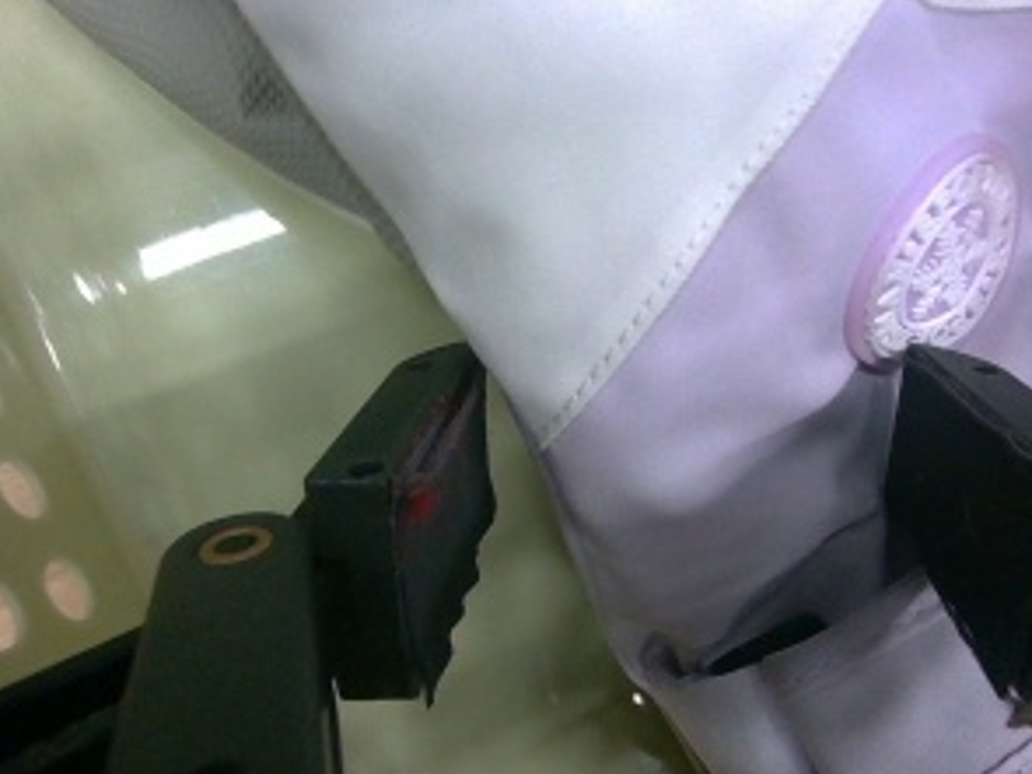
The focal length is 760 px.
The maximum extent of the round embossed badge is roughly 0.027 meters.
Measured from the camera, the round embossed badge is 0.084 meters away.
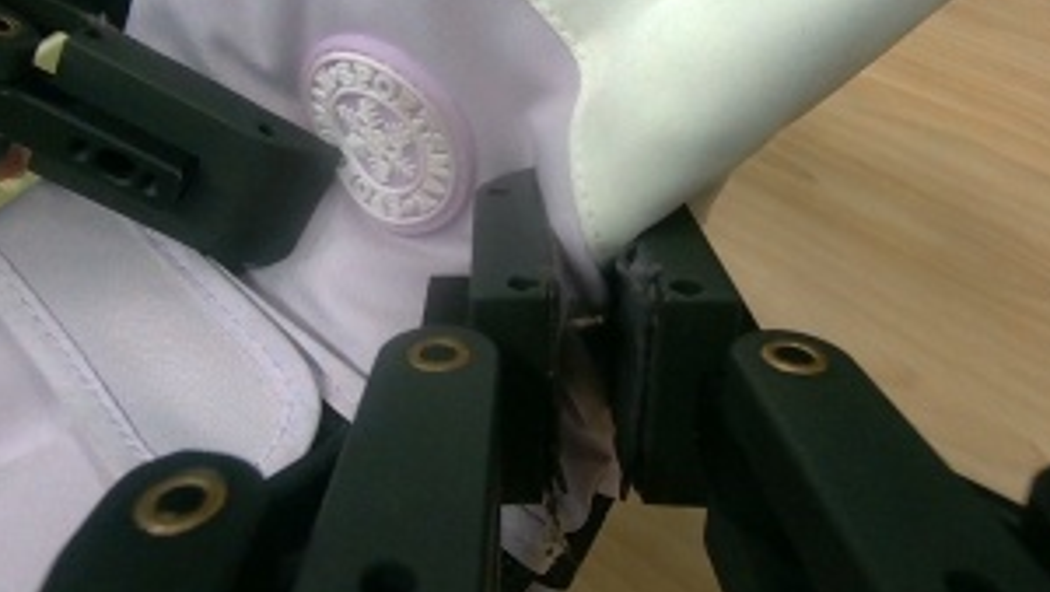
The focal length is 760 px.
Measured from the camera, the round embossed badge is 0.102 meters away.
